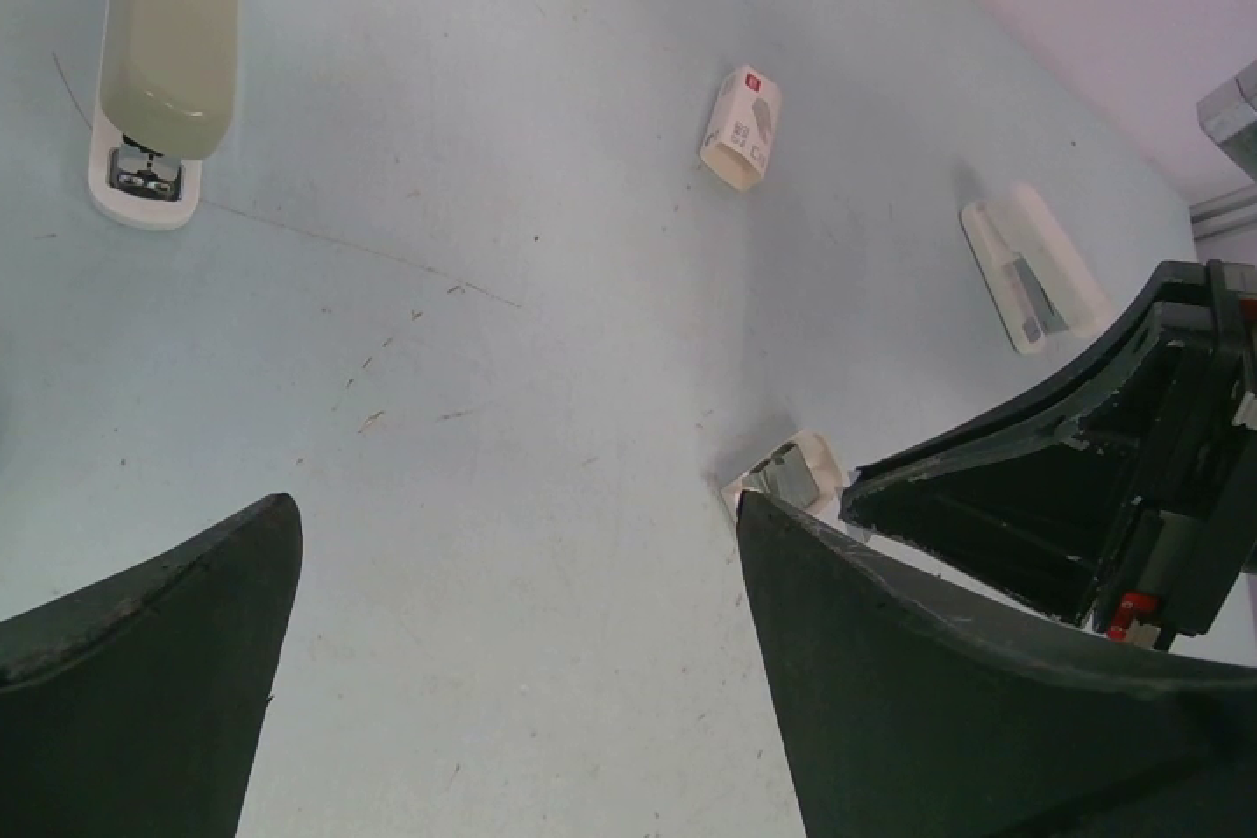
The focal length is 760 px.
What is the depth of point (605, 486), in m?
0.295
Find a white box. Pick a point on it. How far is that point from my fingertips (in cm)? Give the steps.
Where the fingertips would meet: pixel (518, 513), depth ~ 14.9 cm
White box: pixel (747, 113), depth ~ 36.0 cm
Forward = object depth - fingertip depth = 36.0 - 14.9 = 21.1 cm
Right of the fingertips ~ 10.8 cm
Down from the fingertips ~ -16.7 cm
Straight-line distance = sqrt(forward**2 + right**2 + down**2) = sqrt(21.1**2 + 10.8**2 + (-16.7)**2) = 29.0 cm
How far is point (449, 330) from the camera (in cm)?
27.3
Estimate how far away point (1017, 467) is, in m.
0.232
